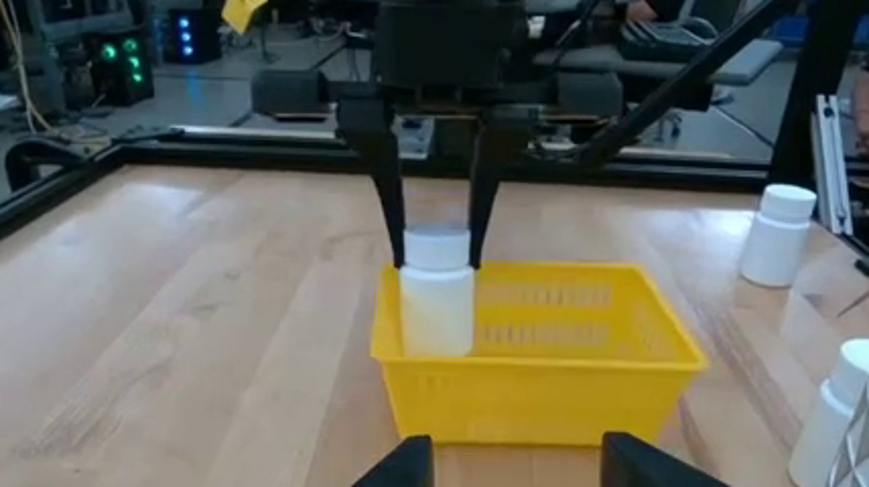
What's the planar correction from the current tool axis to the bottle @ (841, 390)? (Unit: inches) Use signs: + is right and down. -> 6.1, 2.4
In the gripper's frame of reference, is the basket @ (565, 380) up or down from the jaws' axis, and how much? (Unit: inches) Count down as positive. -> 2.5
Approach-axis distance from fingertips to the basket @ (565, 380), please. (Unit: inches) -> 6.9
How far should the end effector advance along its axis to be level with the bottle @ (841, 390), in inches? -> 6.3
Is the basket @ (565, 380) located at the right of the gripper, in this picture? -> Yes
